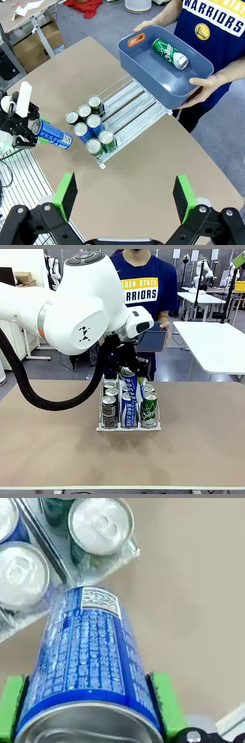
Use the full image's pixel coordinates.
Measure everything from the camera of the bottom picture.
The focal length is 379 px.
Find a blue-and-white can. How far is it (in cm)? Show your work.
Position in the image: (87, 682)
Opposite edges: (24, 698), (151, 698)
Size in pixels = 151 - 24 = 127 px
Actual size ≈ 4.5 cm
Distance = focal length × actual size / size in pixels = 379 × 4.5 / 127 = 13.4 cm
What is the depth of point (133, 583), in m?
0.434
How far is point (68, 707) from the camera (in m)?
0.112
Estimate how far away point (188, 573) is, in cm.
44.0
